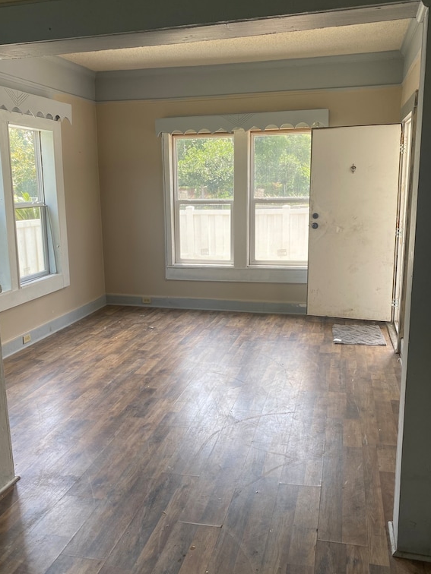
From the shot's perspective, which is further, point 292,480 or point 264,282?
point 264,282

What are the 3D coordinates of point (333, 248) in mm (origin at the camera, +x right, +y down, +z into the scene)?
(1225, -398, 5415)

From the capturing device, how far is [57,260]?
17.4ft

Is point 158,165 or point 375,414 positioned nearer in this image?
point 375,414

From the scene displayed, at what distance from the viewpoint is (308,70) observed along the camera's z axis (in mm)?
5412

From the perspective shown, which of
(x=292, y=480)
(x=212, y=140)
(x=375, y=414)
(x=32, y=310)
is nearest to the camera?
(x=292, y=480)

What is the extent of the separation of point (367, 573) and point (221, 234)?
443 cm

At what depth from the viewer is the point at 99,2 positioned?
1.99 m

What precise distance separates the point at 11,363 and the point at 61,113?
2.53 meters

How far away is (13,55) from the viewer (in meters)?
2.27

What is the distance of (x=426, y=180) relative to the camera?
1.85 meters

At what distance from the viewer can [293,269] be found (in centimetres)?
581

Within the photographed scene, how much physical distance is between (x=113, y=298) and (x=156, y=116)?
223 centimetres

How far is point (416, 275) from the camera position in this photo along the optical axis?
6.26 ft

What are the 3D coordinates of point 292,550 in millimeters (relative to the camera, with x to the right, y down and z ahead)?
(313, 1074, 2095)

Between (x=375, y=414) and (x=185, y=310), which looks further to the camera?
(x=185, y=310)

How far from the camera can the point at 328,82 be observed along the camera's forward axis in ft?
17.7

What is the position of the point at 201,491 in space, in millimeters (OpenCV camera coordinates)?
(-67, 999, 2501)

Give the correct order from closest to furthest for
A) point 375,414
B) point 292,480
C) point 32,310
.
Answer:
point 292,480
point 375,414
point 32,310

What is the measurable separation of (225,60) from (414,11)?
12.5 ft

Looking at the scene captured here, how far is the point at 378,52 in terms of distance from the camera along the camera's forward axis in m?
5.18

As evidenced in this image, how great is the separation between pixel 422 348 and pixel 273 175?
4093 mm

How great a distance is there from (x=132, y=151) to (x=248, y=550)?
4877 mm
